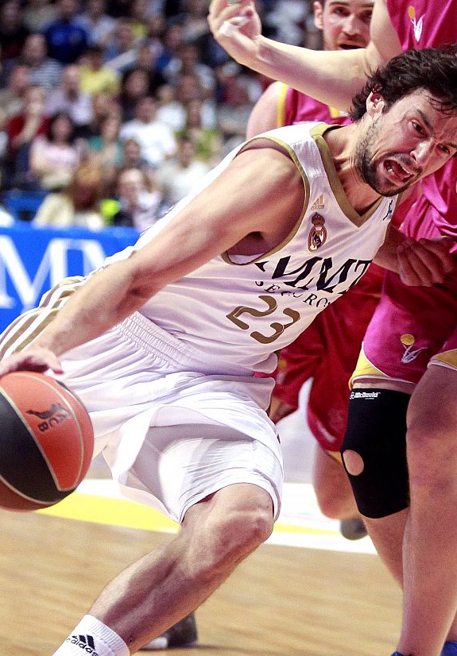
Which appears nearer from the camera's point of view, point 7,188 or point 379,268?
point 379,268

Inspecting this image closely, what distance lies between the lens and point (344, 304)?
4796mm

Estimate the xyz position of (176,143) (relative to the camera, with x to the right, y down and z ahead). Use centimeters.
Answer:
(-50, -176, 1463)

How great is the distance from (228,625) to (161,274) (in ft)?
6.26

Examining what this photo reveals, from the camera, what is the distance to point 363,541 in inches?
247

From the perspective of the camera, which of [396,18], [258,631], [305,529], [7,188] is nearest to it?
[396,18]

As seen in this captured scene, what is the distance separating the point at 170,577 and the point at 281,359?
1.74 m

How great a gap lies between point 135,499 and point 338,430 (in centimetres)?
137

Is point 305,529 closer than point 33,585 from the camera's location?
No

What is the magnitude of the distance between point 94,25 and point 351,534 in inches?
459

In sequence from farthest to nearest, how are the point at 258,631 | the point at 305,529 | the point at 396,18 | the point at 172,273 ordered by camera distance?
1. the point at 305,529
2. the point at 258,631
3. the point at 396,18
4. the point at 172,273

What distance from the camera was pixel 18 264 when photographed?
11945 mm

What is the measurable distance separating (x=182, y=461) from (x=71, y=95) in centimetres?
1166

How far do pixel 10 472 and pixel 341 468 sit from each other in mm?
1987

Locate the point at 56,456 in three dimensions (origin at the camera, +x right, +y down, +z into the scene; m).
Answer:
(-0.33, 0.25, 2.97)

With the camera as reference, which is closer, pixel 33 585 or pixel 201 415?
pixel 201 415

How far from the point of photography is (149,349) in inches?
140

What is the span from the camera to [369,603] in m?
5.04

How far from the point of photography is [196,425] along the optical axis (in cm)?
341

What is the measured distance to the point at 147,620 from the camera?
314cm

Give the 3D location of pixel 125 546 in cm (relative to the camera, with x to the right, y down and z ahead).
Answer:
(-37, 79, 555)

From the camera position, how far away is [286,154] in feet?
11.0

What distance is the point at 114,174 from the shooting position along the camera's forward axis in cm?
1320
